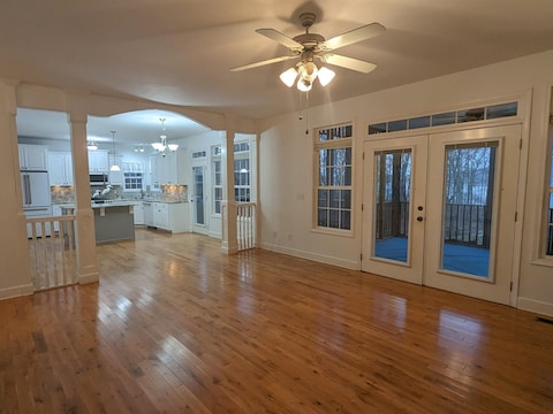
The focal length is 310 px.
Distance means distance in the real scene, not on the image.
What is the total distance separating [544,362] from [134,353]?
321 centimetres

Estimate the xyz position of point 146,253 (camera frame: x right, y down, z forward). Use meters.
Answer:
(-2.53, 0.91, 5.93)

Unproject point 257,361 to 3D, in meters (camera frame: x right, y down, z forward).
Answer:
(-0.15, 1.21, 2.45)

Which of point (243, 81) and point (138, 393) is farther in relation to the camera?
point (243, 81)

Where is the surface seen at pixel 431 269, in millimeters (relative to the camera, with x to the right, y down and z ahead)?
(1982, 810, 4181)

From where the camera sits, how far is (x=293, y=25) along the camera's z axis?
8.25ft

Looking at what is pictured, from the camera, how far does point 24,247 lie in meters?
3.65

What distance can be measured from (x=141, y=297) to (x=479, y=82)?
464 cm

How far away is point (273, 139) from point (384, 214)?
2.55m

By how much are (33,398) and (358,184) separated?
434 centimetres

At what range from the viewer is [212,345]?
2655 mm

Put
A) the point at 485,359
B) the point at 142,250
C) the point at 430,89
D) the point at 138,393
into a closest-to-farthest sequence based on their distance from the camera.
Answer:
the point at 138,393 → the point at 485,359 → the point at 430,89 → the point at 142,250

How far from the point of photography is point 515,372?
94.7 inches

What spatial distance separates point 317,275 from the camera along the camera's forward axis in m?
4.66

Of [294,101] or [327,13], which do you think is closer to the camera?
[327,13]

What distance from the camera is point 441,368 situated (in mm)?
2414

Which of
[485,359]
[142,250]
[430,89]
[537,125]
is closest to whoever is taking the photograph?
[485,359]

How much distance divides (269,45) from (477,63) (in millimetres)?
2371

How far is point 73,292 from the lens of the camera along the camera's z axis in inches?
150

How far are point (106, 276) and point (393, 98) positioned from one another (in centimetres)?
481

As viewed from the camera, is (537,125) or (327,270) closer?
(537,125)

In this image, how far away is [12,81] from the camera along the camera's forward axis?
3.41m

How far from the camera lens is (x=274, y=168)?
6092mm
